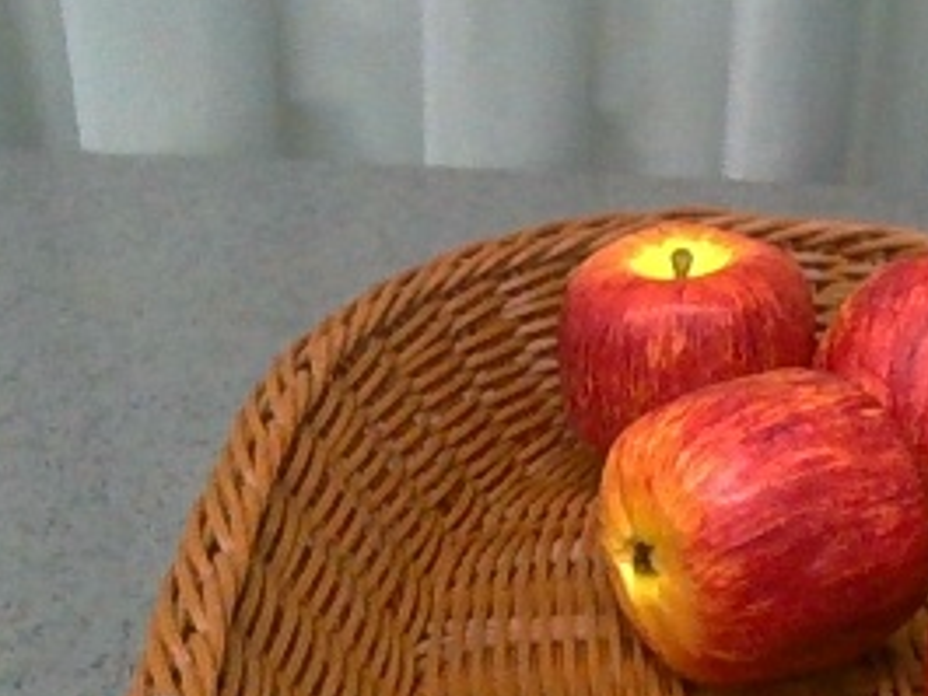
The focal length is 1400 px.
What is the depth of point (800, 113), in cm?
64.5
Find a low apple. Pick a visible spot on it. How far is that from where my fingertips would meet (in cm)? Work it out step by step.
Where the fingertips would meet: at (774, 683), depth: about 10.2 cm
Low apple: at (677, 306), depth: about 33.9 cm
Forward = object depth - fingertip depth = 33.9 - 10.2 = 23.7 cm
Right of the fingertips: about 0.0 cm
Down from the fingertips: about -4.8 cm
Distance = sqrt(forward^2 + right^2 + down^2) = sqrt(23.7^2 + 0.0^2 + (-4.8)^2) = 24.2 cm
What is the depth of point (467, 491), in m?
0.374
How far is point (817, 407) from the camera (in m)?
0.292
